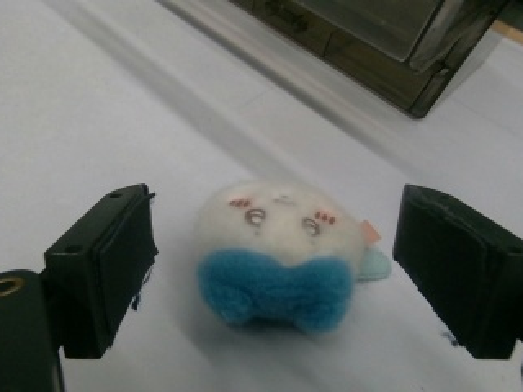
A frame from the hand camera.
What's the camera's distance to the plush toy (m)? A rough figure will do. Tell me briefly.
Close to 0.12 m.
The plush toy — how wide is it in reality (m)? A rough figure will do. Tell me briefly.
About 0.05 m across.
